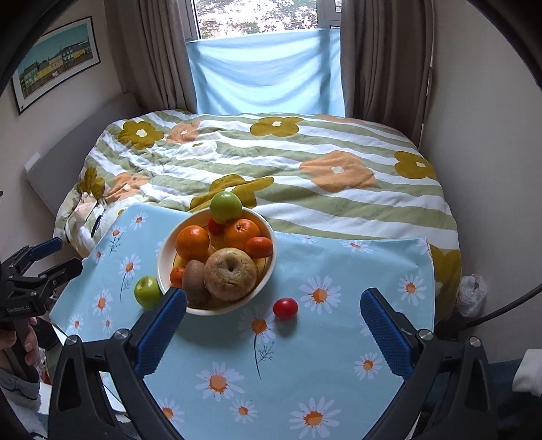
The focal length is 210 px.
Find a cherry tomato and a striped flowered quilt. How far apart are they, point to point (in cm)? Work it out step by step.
Cherry tomato: pixel (285, 309), depth ≈ 25.9 cm
Striped flowered quilt: pixel (351, 180), depth ≈ 69.4 cm
Gap in the image plane ≈ 38.9 cm
Depth gap = 69.4 - 25.9 = 43.5 cm
Distance = √(gap in the image plane² + depth gap²) = √(38.9² + 43.5²) = 58.4 cm
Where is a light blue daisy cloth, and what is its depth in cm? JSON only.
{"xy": [243, 373], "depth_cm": 22.8}
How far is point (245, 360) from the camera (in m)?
0.24
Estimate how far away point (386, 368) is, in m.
0.20
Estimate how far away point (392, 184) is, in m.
0.67
